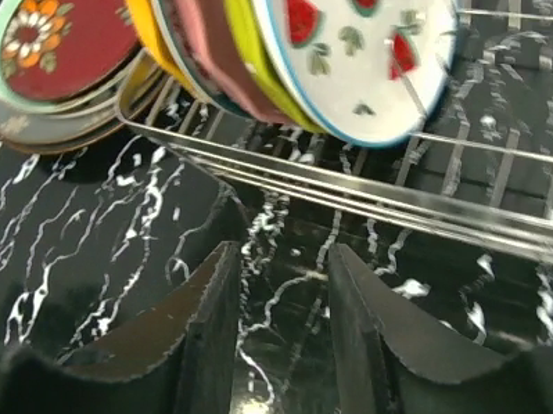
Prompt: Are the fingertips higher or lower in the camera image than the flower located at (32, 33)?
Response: lower

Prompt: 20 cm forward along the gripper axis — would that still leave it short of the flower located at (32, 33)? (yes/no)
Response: yes

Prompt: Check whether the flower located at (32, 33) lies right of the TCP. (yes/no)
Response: no

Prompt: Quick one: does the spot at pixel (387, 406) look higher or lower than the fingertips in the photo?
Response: lower

